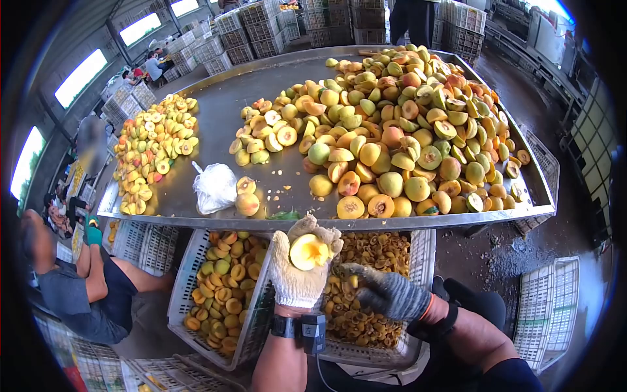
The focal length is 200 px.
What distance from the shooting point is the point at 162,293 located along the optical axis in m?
0.794

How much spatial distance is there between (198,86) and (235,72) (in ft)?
1.087

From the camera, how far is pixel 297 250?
11.43 inches

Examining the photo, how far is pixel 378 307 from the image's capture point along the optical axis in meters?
0.273

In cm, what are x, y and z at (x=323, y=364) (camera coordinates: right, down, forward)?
(1.3, 47.5, 43.1)

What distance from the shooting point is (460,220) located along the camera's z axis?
14.83 inches

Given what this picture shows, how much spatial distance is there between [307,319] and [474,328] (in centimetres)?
28.1

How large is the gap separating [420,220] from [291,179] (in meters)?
0.357

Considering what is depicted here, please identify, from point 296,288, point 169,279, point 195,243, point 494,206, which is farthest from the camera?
point 169,279

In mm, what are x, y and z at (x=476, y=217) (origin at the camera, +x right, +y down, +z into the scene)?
(373, 46, 364)

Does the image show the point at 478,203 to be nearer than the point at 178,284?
Yes

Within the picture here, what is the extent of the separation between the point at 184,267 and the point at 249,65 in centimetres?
120.1

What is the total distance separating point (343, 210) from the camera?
1.522ft

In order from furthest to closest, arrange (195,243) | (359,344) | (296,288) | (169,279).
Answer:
(169,279)
(195,243)
(359,344)
(296,288)

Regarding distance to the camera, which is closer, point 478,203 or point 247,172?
point 478,203

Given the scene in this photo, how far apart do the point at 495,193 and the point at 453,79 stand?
0.380 m

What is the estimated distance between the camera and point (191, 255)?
66.0 cm

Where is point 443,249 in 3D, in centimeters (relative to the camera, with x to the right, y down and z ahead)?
(57.1, 23.3, 76.7)

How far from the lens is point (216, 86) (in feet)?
3.490

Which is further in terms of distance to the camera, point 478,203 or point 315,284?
point 478,203

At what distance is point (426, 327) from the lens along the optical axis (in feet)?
0.836

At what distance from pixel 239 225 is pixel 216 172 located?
0.192 meters

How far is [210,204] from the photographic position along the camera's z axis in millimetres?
509
